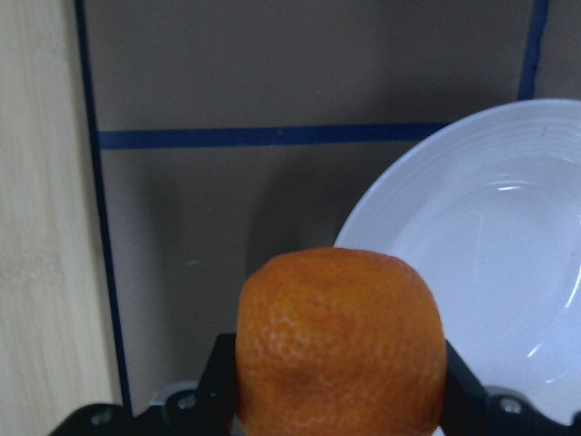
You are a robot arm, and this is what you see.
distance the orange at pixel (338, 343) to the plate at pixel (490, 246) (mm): 174
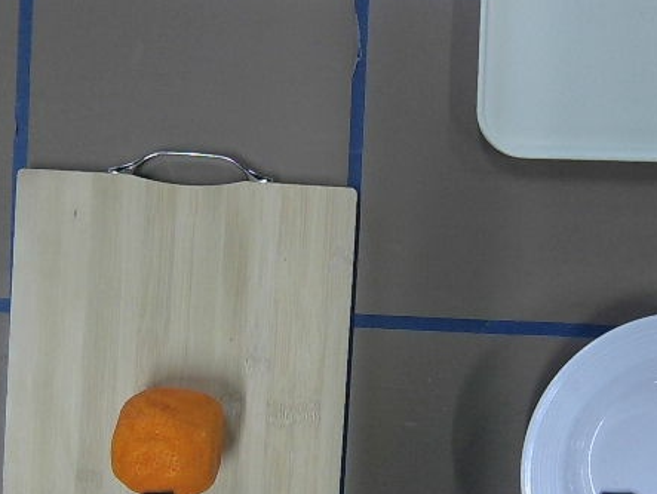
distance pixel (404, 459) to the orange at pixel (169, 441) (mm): 175
